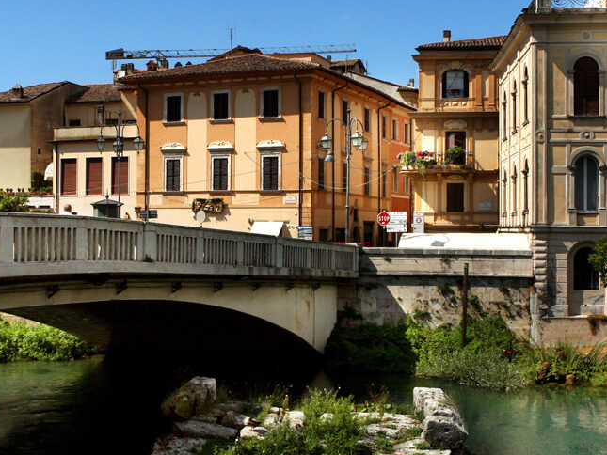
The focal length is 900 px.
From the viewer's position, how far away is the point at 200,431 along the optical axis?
20.2 meters

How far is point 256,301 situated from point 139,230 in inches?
299

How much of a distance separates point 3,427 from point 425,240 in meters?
20.2

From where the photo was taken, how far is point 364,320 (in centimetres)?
3398

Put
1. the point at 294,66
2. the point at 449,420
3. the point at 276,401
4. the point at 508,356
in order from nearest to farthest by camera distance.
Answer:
the point at 449,420
the point at 276,401
the point at 508,356
the point at 294,66

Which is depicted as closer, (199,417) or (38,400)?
(199,417)

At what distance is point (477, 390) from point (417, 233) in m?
10.3

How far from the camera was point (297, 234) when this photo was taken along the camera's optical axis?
41.2m

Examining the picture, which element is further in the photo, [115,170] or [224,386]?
[115,170]

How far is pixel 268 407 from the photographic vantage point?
21.9 meters

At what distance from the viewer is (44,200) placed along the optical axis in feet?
172

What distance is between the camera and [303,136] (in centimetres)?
4354

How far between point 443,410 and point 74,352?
18111mm

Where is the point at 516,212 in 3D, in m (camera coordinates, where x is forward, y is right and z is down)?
(35.91, 8.45, -0.58)

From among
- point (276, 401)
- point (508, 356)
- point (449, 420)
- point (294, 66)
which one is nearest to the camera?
point (449, 420)

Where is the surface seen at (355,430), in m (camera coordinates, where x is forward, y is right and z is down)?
(20.39, 1.17, 4.60)

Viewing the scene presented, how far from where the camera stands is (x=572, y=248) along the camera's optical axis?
32.4m

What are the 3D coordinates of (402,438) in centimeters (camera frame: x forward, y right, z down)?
(2057, 226, 483)

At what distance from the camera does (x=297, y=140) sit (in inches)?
1716

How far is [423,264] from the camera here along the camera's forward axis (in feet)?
111

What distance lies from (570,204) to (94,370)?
17.9 meters

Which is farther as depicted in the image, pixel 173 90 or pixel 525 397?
pixel 173 90

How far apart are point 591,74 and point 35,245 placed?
23039 mm
